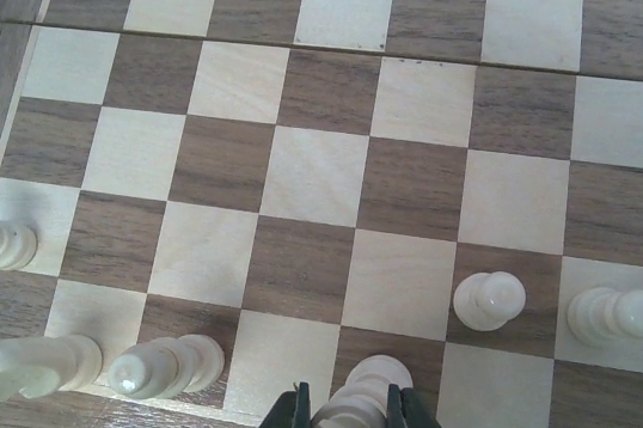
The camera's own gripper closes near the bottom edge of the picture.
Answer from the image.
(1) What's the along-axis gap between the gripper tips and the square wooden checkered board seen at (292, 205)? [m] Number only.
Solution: 0.066
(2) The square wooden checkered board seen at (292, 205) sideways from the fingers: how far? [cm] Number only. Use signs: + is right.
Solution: -1.7
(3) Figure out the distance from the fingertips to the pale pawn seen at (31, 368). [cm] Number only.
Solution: 8.0
